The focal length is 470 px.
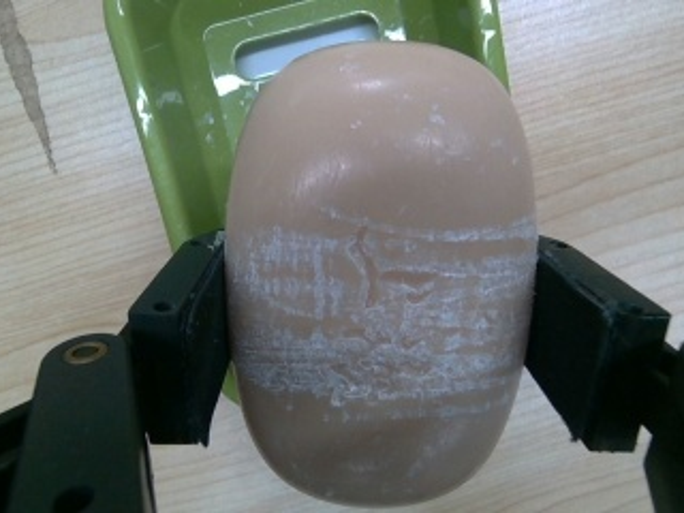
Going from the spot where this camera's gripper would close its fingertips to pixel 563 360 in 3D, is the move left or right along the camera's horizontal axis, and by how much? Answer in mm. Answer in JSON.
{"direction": "right", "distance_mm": 32}

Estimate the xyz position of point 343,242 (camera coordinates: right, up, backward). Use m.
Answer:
(0.000, 0.002, -0.072)

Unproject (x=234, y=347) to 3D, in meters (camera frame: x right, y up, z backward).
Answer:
(-0.020, -0.017, -0.085)

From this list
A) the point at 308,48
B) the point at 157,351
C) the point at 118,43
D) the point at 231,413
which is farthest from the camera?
the point at 231,413

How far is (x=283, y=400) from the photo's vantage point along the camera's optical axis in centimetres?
8.0

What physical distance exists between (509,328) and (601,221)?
0.317ft

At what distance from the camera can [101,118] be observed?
150mm

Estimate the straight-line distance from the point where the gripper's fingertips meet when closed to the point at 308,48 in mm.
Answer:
74

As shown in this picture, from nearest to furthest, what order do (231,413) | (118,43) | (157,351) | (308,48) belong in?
(157,351), (118,43), (308,48), (231,413)

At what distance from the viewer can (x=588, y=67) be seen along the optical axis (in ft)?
0.479

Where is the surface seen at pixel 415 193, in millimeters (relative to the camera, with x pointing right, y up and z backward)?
(11, 10, -71)

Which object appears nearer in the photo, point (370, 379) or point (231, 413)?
point (370, 379)

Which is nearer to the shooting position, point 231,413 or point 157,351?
point 157,351

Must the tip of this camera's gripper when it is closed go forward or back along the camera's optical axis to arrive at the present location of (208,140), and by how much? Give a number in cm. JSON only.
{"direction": "forward", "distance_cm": 3.2}

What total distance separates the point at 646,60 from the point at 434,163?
0.388ft

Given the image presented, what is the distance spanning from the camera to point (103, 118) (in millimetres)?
150

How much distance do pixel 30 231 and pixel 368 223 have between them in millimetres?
142

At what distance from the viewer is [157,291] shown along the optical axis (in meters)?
0.073

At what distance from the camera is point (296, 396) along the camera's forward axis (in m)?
0.079

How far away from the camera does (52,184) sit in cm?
15.4

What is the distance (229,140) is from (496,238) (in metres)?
0.098

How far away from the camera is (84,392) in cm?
6.0

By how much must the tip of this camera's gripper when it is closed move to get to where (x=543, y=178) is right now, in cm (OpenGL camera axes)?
(6.0, 2.7, -4.1)

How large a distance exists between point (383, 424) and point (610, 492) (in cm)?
14.6

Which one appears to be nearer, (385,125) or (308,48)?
(385,125)

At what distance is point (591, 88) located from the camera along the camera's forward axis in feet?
0.482
